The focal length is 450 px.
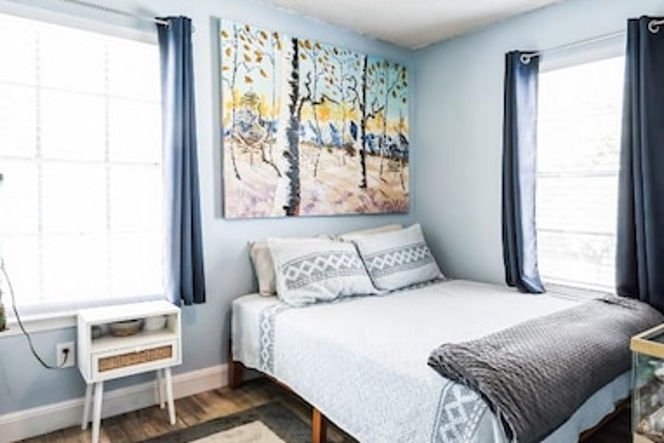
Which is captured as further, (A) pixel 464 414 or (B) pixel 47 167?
(B) pixel 47 167

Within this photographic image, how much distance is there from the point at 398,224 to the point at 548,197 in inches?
49.8

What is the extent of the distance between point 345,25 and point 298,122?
0.85 m

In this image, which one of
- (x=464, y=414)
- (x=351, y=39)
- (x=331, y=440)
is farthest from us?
(x=351, y=39)

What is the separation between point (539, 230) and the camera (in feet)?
9.68

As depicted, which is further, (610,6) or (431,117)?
(431,117)

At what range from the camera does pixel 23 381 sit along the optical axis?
2.60m

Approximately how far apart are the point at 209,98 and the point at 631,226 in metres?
2.65

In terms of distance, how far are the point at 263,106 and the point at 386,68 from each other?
117 cm

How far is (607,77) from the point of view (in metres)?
2.49

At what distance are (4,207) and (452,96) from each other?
287 centimetres

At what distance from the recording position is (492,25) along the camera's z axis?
3.09 m

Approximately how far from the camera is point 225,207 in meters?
3.02

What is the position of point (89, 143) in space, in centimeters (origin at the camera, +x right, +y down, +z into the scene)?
(-128, -44, 271)

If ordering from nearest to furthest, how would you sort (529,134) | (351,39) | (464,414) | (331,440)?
(464,414)
(331,440)
(529,134)
(351,39)

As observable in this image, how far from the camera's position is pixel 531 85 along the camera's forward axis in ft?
9.23

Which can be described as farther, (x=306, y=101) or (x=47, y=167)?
(x=306, y=101)

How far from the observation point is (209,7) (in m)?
2.90

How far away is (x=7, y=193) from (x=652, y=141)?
131 inches

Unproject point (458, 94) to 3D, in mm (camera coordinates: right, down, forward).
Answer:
(1018, -1018, 3402)

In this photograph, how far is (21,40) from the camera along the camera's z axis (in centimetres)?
253

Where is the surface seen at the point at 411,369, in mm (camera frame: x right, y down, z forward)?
(324, 574, 1768)

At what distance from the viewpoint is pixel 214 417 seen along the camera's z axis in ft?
8.84
